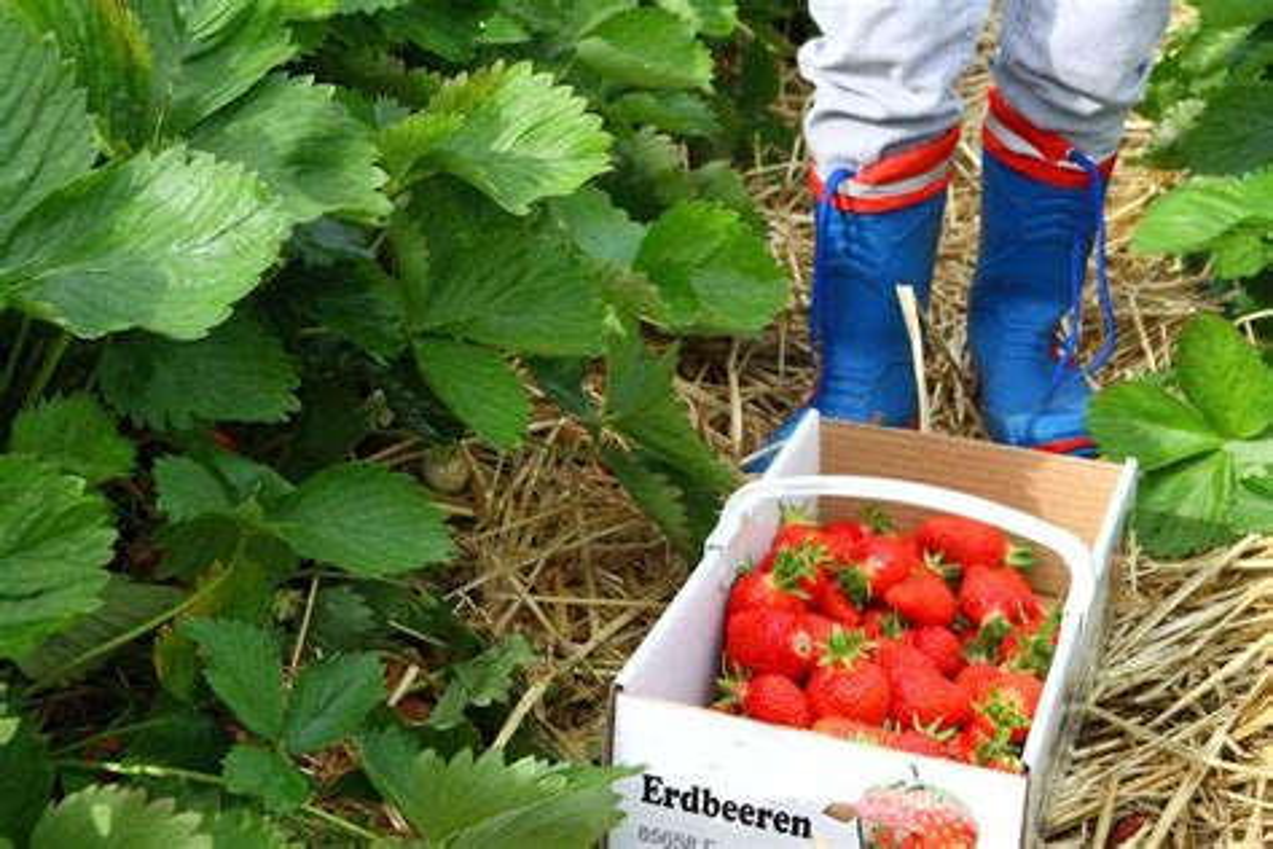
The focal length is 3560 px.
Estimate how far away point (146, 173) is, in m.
1.317
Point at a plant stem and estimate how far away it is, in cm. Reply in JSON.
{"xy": [127, 635], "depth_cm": 144.3}
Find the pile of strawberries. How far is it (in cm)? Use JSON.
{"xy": [892, 638], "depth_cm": 165.2}
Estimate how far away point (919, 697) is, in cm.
158.0
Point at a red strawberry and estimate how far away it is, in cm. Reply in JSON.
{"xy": [970, 544], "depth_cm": 171.3}
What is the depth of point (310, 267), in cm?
157.1
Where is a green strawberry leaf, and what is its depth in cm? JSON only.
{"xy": [500, 138], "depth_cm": 155.3}
